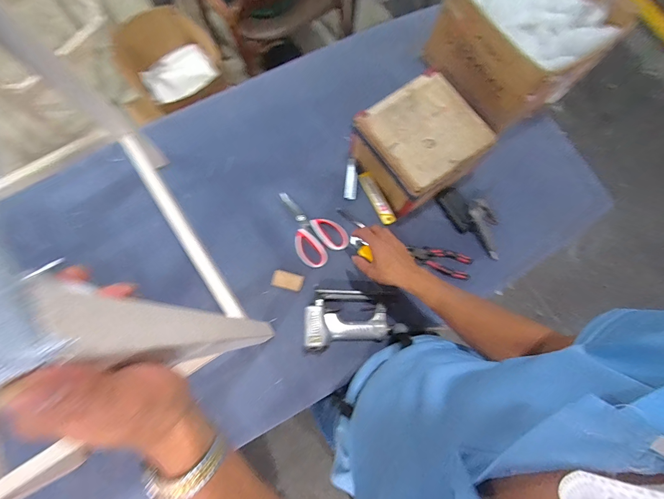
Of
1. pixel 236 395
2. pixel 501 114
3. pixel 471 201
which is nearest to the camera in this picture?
pixel 236 395

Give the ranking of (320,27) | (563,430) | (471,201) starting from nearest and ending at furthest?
(563,430) < (471,201) < (320,27)

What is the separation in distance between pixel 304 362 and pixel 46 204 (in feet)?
2.35

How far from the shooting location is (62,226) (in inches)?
26.76

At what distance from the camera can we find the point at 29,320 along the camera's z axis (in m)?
0.13

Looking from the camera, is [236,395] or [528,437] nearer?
[528,437]

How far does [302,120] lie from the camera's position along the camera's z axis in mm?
789

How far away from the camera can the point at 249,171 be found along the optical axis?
744 millimetres

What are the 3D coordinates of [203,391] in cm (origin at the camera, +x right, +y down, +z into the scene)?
(-24.3, 26.6, 56.6)

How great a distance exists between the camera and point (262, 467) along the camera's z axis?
3.999 ft

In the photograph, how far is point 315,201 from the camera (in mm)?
710

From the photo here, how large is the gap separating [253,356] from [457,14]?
856 mm

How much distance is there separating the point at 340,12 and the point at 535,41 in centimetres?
113.6

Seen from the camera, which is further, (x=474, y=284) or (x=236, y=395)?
(x=474, y=284)

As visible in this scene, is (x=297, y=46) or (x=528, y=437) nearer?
(x=528, y=437)

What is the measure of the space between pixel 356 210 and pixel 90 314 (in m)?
0.58

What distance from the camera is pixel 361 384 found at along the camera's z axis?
0.55 m

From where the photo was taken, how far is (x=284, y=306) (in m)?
0.66

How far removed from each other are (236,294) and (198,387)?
0.610 feet

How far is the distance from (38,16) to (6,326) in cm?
235.5

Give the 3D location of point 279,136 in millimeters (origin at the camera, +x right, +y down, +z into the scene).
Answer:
(-141, -302, 804)

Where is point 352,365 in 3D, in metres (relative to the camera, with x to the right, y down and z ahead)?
(0.043, 0.248, 0.646)

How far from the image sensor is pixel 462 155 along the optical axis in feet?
2.03
